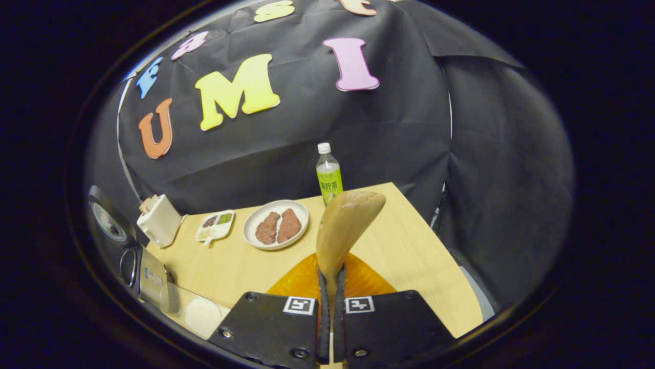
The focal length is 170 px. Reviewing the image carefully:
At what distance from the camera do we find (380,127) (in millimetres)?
588

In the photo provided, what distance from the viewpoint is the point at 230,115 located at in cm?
49.9

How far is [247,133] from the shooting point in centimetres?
54.4

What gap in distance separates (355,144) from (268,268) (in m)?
0.560

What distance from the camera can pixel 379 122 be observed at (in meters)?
0.578

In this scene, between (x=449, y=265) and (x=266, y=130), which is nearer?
(x=449, y=265)

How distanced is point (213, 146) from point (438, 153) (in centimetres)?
101.3

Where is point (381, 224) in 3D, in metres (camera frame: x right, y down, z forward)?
(0.136, 0.103, 0.391)

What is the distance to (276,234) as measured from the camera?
0.418m

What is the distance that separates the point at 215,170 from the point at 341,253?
703 mm

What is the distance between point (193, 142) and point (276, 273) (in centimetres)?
67.2

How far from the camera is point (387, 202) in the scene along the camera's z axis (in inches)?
18.08

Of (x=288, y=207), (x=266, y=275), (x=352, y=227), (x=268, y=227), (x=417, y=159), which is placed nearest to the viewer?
(x=352, y=227)

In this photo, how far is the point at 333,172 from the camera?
0.402 metres

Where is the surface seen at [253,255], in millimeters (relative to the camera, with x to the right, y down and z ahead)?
(-194, 198, 359)

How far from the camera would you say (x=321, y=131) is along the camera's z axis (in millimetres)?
578

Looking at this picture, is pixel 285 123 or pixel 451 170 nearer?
pixel 285 123

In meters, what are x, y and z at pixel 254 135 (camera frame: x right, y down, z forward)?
(-0.282, -0.231, 0.551)

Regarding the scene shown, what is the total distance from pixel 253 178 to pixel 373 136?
0.522 meters

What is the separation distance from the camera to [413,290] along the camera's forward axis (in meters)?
0.065

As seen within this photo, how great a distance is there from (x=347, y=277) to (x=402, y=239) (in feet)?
0.948

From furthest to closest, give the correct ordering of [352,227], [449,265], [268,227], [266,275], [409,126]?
[409,126] > [268,227] > [266,275] > [449,265] > [352,227]

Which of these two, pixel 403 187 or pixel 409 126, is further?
pixel 403 187
